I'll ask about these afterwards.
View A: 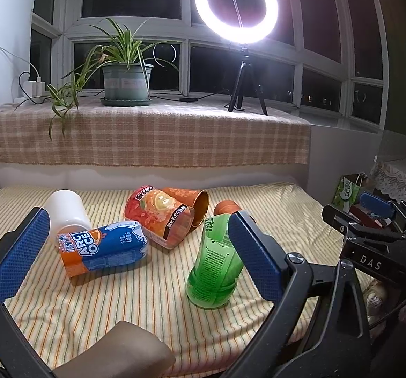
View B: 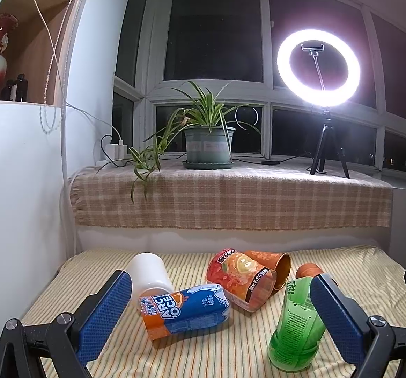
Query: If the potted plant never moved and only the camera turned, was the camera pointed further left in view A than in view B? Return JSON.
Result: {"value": "no"}
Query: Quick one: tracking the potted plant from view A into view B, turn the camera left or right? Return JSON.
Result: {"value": "right"}
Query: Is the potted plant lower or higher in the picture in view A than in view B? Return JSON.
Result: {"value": "higher"}
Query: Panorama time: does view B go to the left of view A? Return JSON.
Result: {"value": "yes"}
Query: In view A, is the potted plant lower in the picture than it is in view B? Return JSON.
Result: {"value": "no"}
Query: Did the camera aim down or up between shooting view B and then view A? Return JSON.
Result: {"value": "down"}
